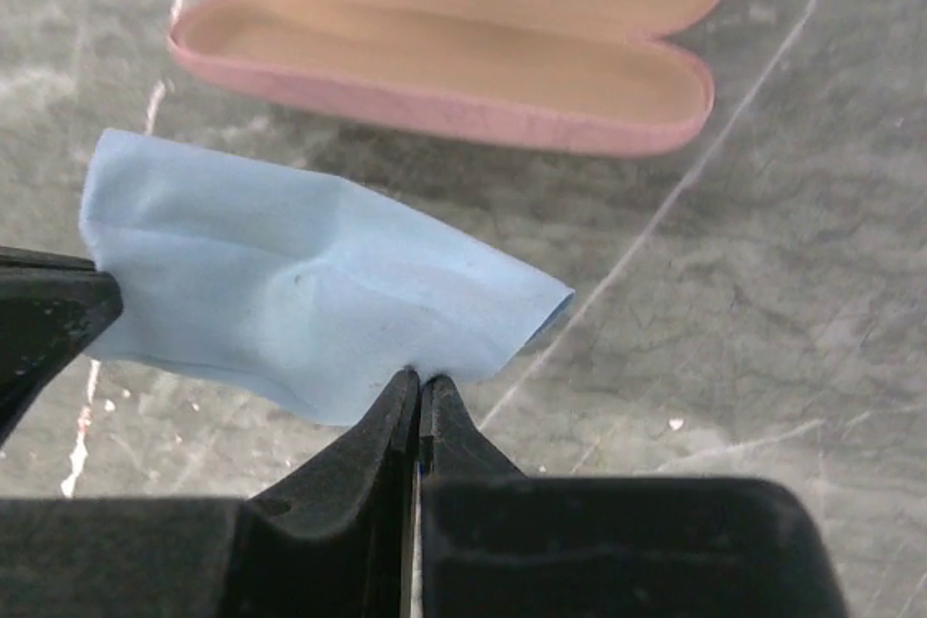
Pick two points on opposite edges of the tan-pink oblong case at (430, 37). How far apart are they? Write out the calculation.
Actual size ≈ 14.9 cm
Endpoints: (170, 37), (656, 37)
Apparent size = 656 - 170 = 486 px
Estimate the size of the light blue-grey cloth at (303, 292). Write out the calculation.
Actual size ≈ 11.5 cm
Endpoints: (80, 228), (514, 354)
Apparent size = sqrt((514 - 80)^2 + (354 - 228)^2) = 452 px
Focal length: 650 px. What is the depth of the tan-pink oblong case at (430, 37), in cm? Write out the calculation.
Distance = focal length * actual size / apparent size = 650 * 14.9 / 486 = 19.9 cm
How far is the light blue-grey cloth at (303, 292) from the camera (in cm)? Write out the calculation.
Distance = focal length * actual size / apparent size = 650 * 11.5 / 452 = 16.5 cm
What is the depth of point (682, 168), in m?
0.213
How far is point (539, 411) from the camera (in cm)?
22.5
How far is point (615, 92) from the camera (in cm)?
20.0
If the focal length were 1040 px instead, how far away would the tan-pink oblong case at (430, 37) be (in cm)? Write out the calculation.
Distance = focal length * actual size / apparent size = 1040 * 14.9 / 486 = 31.9 cm
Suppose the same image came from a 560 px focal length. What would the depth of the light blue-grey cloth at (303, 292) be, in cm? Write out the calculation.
Distance = focal length * actual size / apparent size = 560 * 11.5 / 452 = 14.2 cm
